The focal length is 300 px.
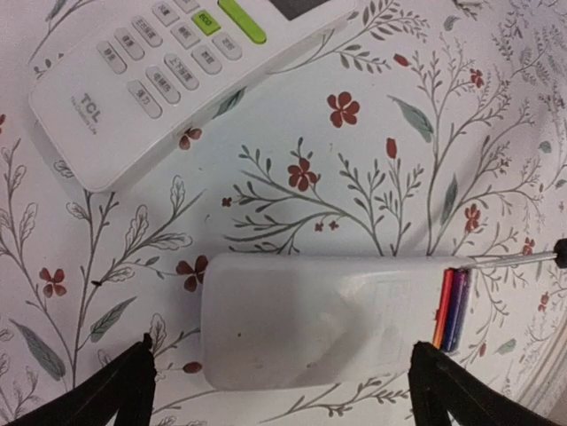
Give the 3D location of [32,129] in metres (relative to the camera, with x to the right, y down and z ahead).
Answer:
(-0.105, -0.034, 0.094)

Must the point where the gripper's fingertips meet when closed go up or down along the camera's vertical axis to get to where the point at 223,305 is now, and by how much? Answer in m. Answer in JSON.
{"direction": "up", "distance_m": 0.019}

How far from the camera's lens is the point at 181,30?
93 mm

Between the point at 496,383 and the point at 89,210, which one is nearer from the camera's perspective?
the point at 89,210

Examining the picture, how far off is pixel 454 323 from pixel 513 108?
0.150m

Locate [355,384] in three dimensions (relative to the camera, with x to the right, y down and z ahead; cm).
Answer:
(3.7, 8.7, 13.1)

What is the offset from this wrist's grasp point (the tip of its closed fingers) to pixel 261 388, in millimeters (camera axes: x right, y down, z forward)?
(-8, 16, 8)

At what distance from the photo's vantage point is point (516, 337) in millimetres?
165

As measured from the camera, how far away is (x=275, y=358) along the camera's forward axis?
10.2cm

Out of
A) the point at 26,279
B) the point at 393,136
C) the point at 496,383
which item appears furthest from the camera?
the point at 496,383

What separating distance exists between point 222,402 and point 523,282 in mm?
207

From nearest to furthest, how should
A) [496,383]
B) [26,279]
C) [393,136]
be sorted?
[26,279] → [393,136] → [496,383]

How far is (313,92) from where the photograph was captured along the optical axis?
0.405ft

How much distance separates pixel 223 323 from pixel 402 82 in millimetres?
136

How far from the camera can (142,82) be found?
92 mm

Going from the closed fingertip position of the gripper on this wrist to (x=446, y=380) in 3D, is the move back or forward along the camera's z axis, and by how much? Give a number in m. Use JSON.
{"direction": "back", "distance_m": 0.026}

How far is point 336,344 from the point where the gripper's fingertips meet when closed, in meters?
0.026

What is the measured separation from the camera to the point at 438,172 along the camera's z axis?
140 millimetres

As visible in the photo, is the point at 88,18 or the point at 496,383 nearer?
the point at 88,18

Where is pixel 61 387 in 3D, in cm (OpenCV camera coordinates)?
(-10.1, 8.2, 9.7)

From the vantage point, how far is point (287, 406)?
0.401 feet

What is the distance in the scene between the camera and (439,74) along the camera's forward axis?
14.1 cm

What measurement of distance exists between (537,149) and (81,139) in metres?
0.273

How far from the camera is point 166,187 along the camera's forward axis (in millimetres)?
110

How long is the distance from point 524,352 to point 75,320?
0.297 meters

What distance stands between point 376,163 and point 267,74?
6.2 centimetres

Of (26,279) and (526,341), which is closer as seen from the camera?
(26,279)
